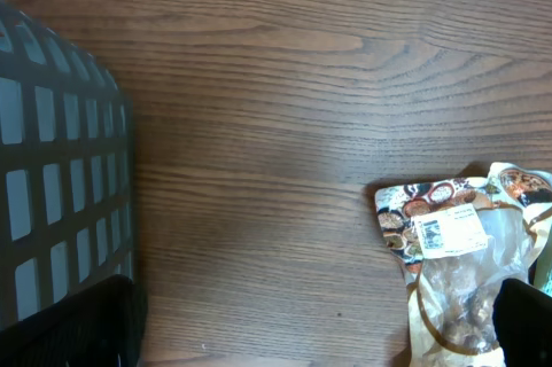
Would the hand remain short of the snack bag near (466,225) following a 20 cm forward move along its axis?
No
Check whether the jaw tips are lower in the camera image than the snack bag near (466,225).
Yes
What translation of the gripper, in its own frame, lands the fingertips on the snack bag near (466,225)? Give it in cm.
Right 11.5 cm; down 9.8 cm; forward 16.6 cm
